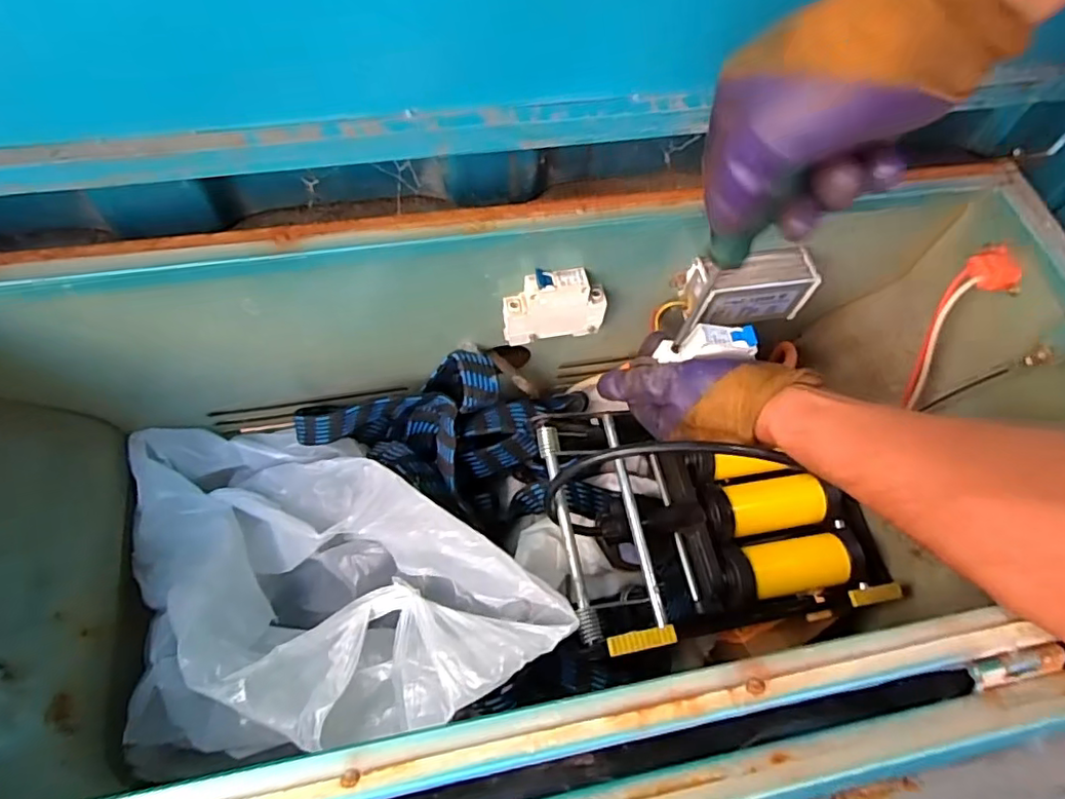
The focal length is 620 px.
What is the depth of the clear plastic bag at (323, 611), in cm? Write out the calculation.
Opposite edges: (143, 597), (565, 600)
True size: about 31.8 cm
Apparent size = sqrt((565 - 143)^2 + (600 - 597)^2) = 422 px
Distance from the camera = focal length * true size / apparent size = 620 * 31.8 / 422 = 46.7 cm
